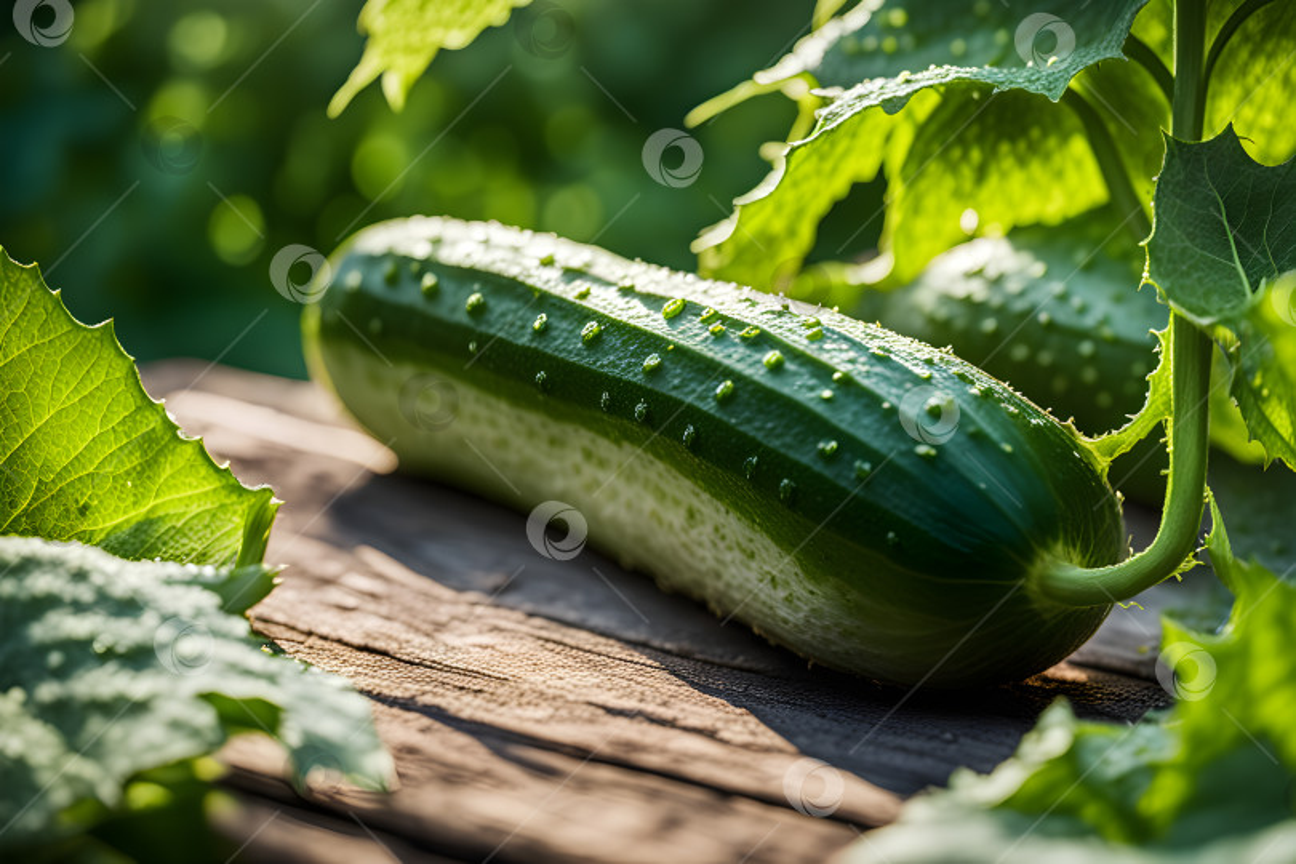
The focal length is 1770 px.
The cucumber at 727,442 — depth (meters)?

0.267

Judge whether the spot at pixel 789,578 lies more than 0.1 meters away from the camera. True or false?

True.

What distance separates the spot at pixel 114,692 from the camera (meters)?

0.204

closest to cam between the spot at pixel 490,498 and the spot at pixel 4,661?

spot at pixel 4,661

